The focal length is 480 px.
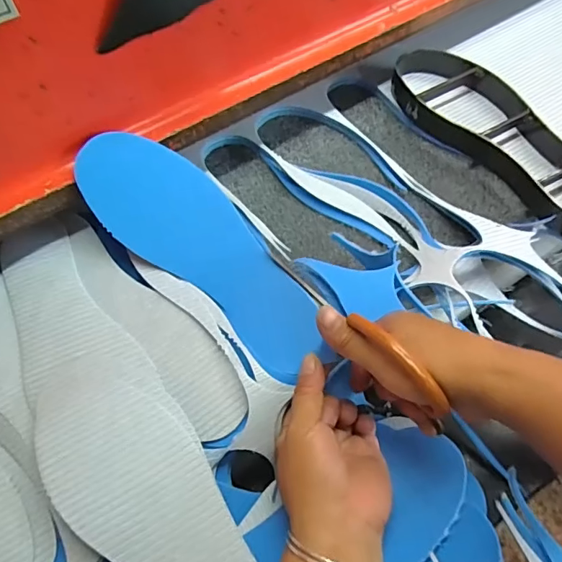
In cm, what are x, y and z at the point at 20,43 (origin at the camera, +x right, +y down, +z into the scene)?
(-17.4, -15.9, 32.3)

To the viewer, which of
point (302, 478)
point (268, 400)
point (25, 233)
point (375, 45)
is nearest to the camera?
point (302, 478)

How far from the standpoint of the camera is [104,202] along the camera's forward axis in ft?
1.339

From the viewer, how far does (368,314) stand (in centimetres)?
39.1

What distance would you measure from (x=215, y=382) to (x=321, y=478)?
0.366 feet

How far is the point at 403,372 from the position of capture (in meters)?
0.297

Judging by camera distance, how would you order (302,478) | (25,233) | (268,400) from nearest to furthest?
(302,478), (268,400), (25,233)

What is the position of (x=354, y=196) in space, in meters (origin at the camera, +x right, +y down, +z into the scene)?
(0.074, -0.086, 0.490)

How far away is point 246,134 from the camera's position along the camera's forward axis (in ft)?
1.726

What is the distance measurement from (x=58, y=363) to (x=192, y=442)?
5.26 inches

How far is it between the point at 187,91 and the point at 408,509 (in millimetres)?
392

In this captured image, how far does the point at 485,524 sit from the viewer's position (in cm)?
34.5

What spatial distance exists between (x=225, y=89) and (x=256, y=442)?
1.023ft

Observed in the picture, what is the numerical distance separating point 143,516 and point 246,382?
11.4cm

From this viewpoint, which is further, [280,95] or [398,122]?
[398,122]

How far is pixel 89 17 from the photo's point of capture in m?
0.340

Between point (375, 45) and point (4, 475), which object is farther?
point (375, 45)

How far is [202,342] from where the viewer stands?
0.385 meters

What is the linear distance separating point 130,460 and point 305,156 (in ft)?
1.162

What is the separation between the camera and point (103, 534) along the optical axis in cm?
32.5

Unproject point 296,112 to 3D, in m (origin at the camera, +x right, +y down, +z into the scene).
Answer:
(0.018, -0.192, 0.550)

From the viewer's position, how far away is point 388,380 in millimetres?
309
